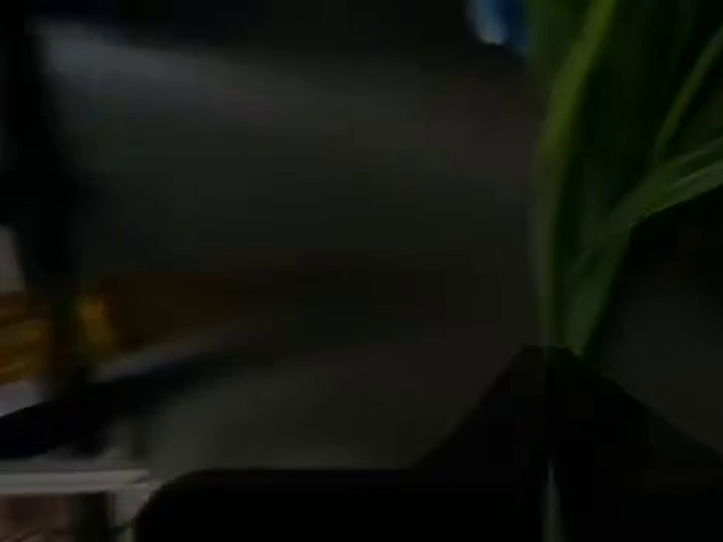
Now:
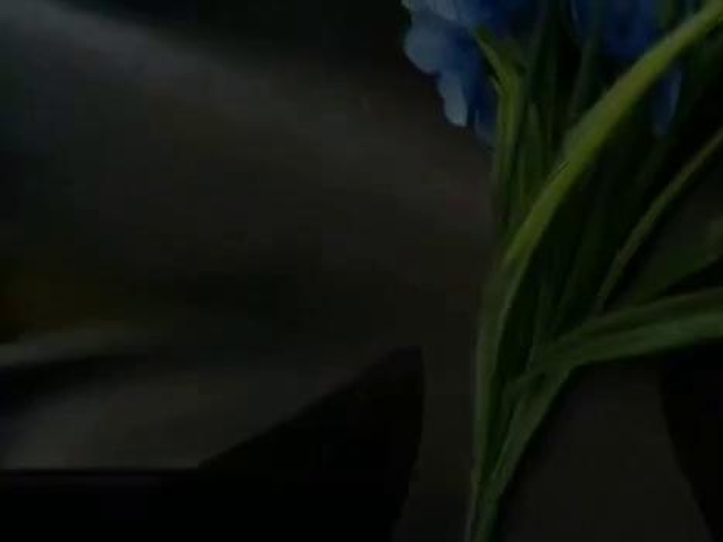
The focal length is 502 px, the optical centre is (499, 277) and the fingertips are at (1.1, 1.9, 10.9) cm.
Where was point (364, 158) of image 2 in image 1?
[419, 133]
